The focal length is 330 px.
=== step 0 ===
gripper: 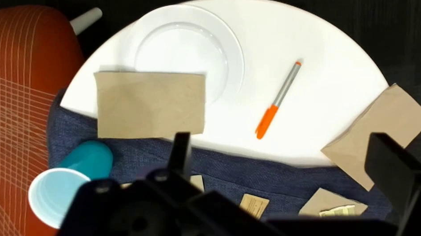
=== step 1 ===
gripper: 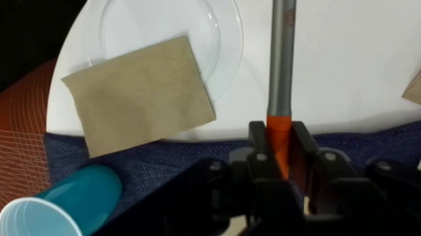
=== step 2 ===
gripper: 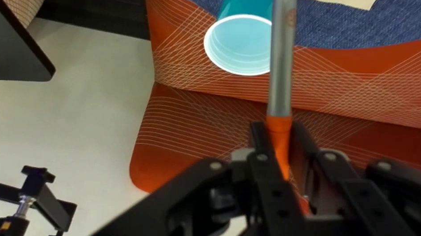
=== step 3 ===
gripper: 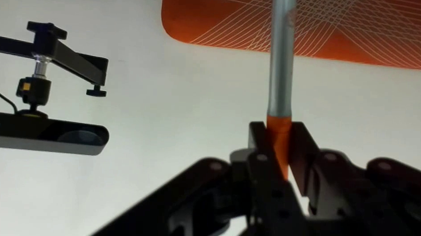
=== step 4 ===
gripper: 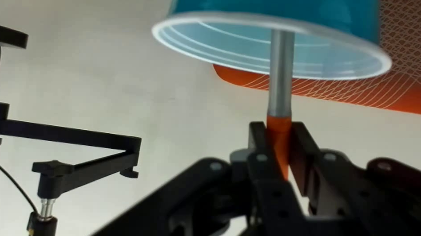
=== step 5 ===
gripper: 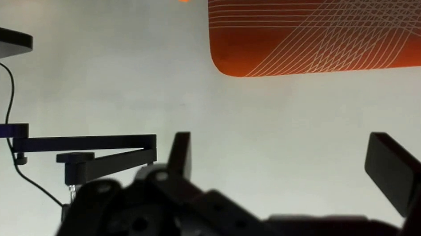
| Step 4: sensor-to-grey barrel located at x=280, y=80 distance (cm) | 15.7 |
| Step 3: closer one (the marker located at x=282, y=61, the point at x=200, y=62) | marker located at x=282, y=61 |
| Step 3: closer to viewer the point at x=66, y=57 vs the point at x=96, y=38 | point at x=66, y=57 |
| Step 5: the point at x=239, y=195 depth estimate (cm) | 98.5 |
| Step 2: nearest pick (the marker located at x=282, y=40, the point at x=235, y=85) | marker located at x=282, y=40 |
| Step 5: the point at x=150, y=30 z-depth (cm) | 105.9 |
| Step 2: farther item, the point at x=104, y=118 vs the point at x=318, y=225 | point at x=104, y=118 |
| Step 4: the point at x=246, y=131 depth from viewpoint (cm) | 94.9 |
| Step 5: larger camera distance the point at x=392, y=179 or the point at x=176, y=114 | point at x=176, y=114 |
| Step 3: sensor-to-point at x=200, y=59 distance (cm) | 102.0 |
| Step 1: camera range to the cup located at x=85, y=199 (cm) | 35.2 |
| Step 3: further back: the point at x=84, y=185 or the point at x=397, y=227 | point at x=84, y=185 |
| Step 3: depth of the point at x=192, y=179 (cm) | 11.3 |
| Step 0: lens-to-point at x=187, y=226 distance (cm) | 9.5 |
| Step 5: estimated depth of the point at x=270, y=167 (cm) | 95.6 |
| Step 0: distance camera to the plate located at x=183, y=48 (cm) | 47.3 |
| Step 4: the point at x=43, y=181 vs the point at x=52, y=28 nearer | point at x=43, y=181 |
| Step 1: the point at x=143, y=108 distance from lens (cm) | 37.7 |
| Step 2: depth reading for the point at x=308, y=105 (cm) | 107.5 |
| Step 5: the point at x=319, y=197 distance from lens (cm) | 92.0 |
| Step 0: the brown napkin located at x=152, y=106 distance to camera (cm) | 50.1 |
